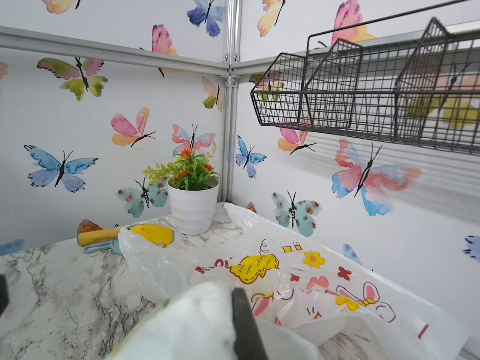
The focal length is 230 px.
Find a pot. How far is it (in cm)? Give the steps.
Pixel: (192, 204)
Edges: (170, 207), (215, 206)
Size in the image = √((215 - 170)² + (207 - 206)²) = 45 px
Real size ≈ 10.5 cm
Depth = focal length × real size / size in the image = 230 × 10.5 / 45 = 53.7 cm
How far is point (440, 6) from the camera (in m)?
0.319
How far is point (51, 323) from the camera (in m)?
0.327
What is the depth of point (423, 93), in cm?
21.8
